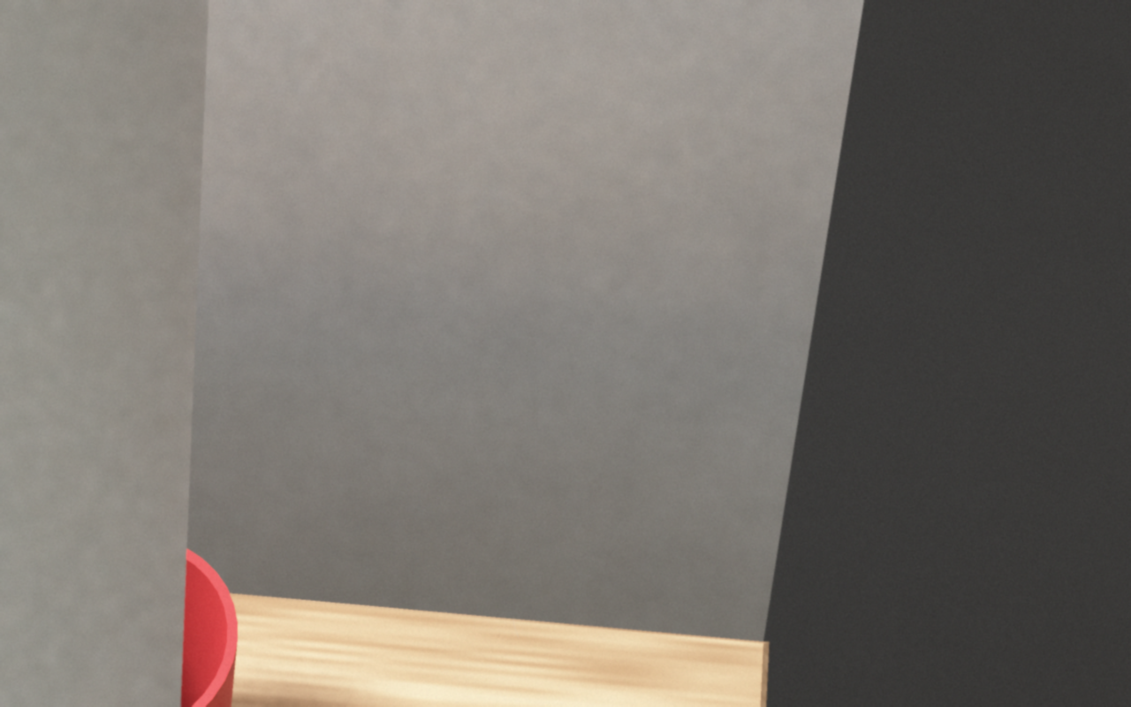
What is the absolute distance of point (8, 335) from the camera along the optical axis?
24.9 cm

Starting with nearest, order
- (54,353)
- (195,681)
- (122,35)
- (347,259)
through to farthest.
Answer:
(122,35) → (54,353) → (195,681) → (347,259)

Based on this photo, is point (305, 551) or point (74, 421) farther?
point (305, 551)

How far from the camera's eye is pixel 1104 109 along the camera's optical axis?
2.015m

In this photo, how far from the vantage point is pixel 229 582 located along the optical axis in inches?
40.02

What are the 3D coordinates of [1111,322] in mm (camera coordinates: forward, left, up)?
(1862, -436, 25)

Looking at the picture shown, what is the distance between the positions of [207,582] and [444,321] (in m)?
0.204

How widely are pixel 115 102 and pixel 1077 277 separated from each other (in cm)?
172.1

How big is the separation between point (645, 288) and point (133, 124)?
606 mm

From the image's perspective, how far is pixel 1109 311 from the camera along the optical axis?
1.869 meters

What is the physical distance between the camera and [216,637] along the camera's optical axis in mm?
697

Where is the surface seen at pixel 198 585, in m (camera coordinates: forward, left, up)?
(0.693, 0.109, -0.069)

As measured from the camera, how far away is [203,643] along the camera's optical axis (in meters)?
0.709

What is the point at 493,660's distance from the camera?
2.499ft

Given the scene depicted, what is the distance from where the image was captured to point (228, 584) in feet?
3.339

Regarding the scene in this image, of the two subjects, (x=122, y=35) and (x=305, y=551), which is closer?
(x=122, y=35)

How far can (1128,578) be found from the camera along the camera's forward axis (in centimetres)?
170.7

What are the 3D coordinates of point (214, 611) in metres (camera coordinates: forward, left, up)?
(0.691, 0.104, -0.076)

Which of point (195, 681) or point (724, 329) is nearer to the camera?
point (195, 681)

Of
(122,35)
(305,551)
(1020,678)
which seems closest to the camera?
(122,35)

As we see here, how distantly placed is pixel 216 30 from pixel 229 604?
7.75 inches

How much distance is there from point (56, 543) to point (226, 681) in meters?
0.400

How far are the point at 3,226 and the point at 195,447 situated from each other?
71.1 cm
